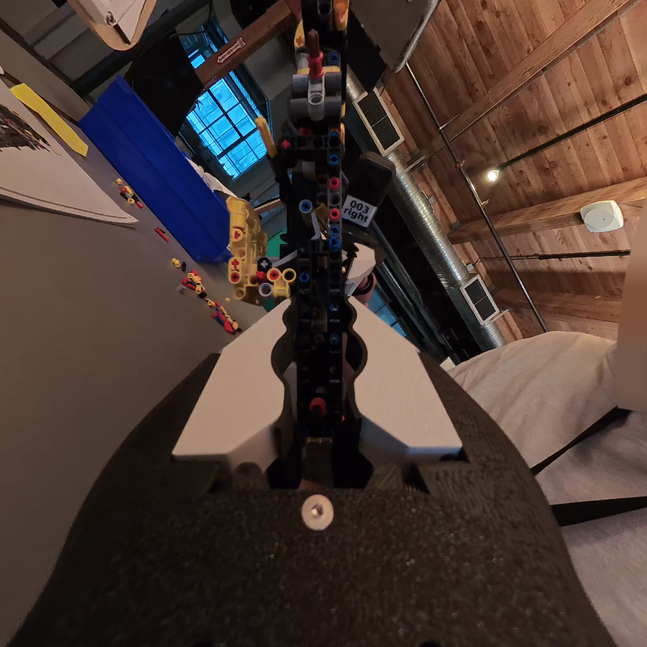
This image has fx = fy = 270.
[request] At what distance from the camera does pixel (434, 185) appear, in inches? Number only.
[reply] 162.0
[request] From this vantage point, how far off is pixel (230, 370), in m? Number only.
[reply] 0.086
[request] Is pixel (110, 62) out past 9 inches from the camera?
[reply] yep
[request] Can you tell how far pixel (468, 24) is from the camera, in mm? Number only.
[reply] 2435
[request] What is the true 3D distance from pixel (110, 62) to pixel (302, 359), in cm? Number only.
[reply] 81.9
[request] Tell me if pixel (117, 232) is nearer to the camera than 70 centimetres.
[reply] yep
